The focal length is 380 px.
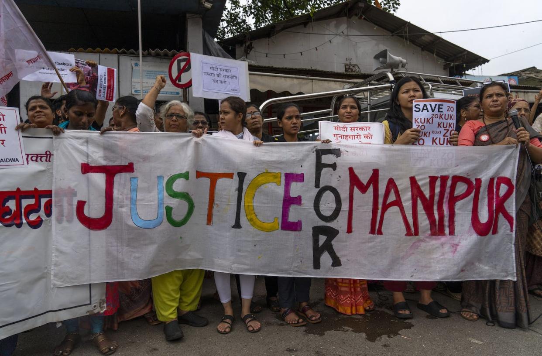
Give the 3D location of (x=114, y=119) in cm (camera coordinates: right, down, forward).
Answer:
(-141, -53, 339)

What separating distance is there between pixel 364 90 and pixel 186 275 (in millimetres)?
3068

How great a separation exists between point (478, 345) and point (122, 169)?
2834 millimetres

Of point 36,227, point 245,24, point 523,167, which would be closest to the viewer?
point 36,227

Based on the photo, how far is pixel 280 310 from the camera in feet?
10.6

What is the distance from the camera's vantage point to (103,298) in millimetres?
2705

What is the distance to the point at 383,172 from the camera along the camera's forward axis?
3.02 m

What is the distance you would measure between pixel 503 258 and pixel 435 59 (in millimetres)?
12626

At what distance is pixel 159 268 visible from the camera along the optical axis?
281cm

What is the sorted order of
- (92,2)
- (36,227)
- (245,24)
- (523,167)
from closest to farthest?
(36,227) → (523,167) → (92,2) → (245,24)

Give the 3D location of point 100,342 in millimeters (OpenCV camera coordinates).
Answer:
(-1181, 1138, 2604)

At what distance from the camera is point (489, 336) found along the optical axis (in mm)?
2770

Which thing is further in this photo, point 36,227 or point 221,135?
point 221,135

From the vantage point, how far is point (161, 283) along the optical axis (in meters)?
2.86

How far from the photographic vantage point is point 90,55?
727 centimetres

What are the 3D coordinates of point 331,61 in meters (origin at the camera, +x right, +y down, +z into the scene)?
(1.99, -3.86, 12.51)

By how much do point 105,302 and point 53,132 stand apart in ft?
4.13

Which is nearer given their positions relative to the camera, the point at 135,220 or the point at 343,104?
the point at 135,220

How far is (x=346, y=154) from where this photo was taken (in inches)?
119

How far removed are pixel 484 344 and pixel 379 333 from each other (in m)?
0.71

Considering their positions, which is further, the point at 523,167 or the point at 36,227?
the point at 523,167

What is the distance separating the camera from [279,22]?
35.9ft

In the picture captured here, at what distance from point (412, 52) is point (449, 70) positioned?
1748 millimetres
